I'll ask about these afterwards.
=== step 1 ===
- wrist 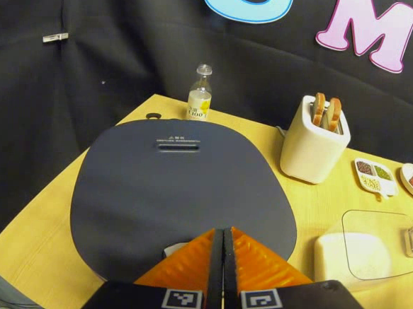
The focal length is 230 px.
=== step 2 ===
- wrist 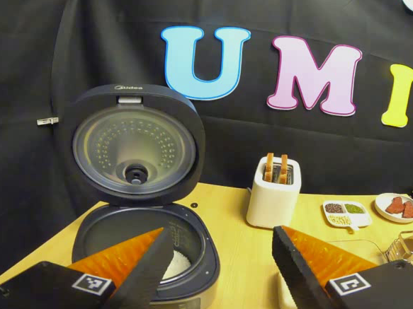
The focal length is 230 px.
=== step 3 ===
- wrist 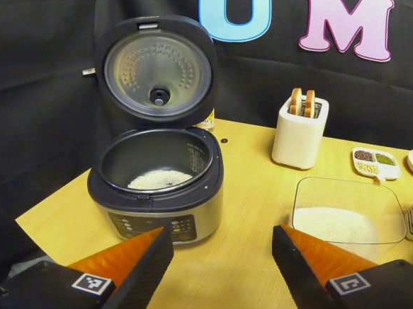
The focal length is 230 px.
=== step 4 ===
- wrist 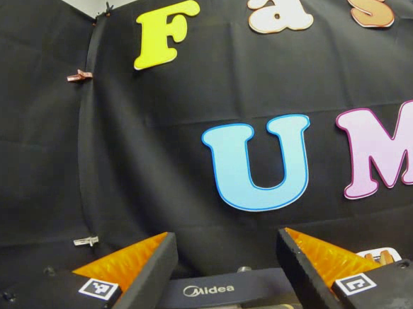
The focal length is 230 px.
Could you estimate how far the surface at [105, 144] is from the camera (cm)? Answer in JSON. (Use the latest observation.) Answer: {"estimate_cm": 80.3}
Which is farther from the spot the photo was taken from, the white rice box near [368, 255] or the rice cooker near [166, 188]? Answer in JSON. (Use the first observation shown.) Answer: {"estimate": "white rice box"}
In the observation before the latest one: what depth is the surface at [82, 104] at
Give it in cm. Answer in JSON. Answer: {"estimate_cm": 92.5}
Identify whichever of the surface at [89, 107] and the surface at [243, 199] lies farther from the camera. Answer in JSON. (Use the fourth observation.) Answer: {"estimate": "surface at [89, 107]"}
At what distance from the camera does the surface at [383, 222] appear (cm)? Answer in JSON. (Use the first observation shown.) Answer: {"estimate_cm": 37.3}
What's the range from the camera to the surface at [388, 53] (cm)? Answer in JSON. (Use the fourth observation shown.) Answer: {"estimate_cm": 50.3}
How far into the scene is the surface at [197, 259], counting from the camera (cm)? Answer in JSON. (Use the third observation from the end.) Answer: {"estimate_cm": 29.9}
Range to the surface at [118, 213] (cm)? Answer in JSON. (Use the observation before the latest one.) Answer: {"estimate_cm": 30.3}
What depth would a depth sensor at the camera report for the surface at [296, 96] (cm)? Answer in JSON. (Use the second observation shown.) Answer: {"estimate_cm": 74.1}
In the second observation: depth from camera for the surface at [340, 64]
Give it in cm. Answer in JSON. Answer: {"estimate_cm": 65.6}
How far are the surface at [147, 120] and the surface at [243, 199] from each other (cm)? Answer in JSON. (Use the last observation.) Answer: {"estimate_cm": 45.6}
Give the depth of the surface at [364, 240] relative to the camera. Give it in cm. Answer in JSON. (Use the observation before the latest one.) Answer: {"estimate_cm": 33.0}
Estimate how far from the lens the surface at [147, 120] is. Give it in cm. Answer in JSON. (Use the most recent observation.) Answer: {"estimate_cm": 79.5}
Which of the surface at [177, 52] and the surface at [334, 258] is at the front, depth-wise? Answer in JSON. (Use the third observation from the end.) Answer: {"estimate": "surface at [334, 258]"}
